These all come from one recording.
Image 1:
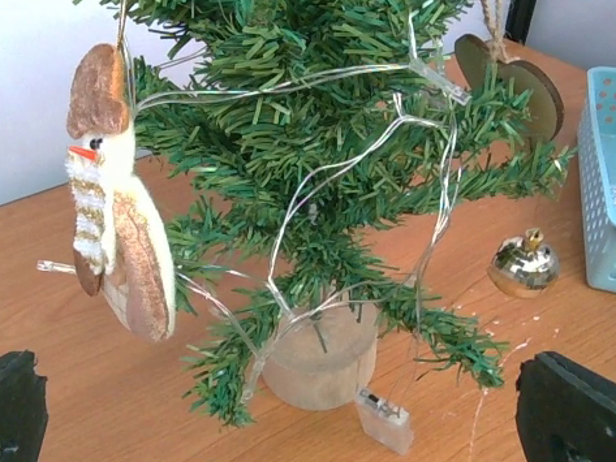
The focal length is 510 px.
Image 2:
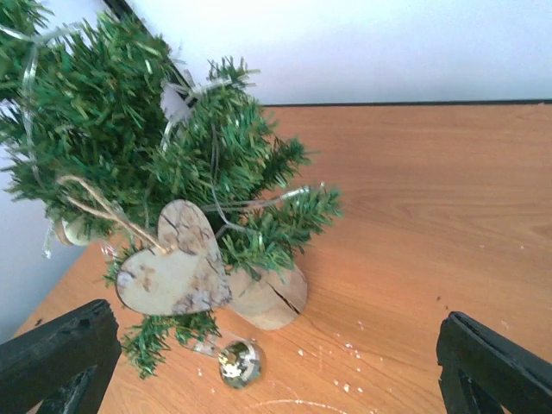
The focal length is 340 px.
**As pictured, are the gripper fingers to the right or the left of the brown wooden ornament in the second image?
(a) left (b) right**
b

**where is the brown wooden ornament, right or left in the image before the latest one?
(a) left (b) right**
b

